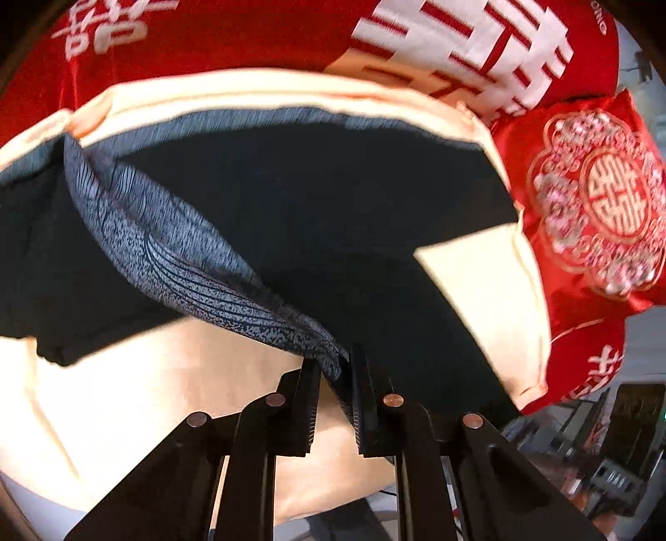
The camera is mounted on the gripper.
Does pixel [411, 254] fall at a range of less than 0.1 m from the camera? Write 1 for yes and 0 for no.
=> 0
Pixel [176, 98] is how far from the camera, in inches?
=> 6.8 in
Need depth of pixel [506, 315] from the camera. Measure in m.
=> 0.291 m
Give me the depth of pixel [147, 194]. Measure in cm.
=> 16.3 cm
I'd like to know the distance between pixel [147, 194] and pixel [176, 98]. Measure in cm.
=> 11.4 cm
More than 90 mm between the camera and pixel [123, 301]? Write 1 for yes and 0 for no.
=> 1
